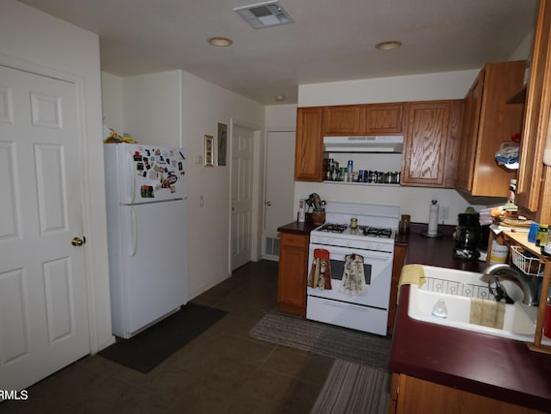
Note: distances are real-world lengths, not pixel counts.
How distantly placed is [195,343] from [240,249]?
2.04 meters

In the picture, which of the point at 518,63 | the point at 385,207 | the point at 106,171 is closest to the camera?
the point at 518,63

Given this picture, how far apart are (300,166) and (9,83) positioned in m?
2.53

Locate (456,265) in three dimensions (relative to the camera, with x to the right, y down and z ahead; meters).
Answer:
(1.21, 0.39, 2.10)

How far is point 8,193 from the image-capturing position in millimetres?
1866

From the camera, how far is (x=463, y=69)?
2932 mm

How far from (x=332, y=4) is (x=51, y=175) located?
6.93ft

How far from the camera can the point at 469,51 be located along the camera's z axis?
97.4 inches

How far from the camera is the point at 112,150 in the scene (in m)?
2.48

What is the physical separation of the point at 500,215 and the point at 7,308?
3001mm

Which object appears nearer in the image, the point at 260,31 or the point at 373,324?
the point at 260,31

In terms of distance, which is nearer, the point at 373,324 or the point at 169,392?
the point at 169,392

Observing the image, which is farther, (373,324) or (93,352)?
(373,324)

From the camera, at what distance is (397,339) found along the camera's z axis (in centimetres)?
120

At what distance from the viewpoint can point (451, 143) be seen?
2.93 metres

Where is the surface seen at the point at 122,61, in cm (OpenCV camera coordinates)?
(-143, -136, 286)

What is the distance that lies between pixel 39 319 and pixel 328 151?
118 inches

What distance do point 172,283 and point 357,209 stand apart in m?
2.10

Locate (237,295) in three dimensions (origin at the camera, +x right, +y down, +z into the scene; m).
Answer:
(-0.46, 1.06, 3.72)

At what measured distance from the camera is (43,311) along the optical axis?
2.10 meters

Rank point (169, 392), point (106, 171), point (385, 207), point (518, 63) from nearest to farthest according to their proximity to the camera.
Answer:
1. point (518, 63)
2. point (169, 392)
3. point (106, 171)
4. point (385, 207)

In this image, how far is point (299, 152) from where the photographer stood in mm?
3466

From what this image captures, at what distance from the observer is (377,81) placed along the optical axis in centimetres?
325
